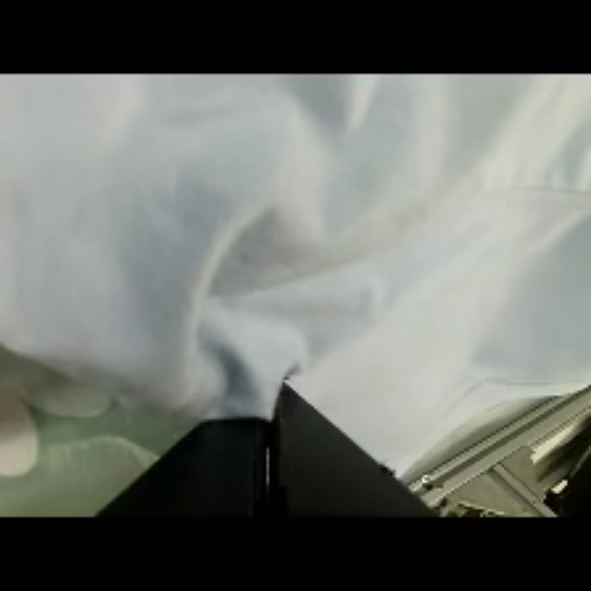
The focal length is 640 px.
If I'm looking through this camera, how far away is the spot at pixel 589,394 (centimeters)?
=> I'd say 39.0 cm.
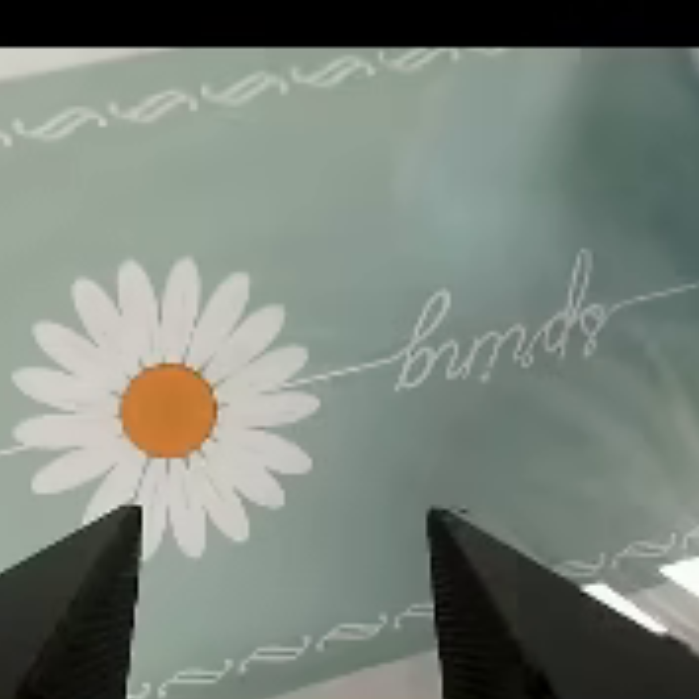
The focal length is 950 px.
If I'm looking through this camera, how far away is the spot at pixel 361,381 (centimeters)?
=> I'd say 39.2 cm.
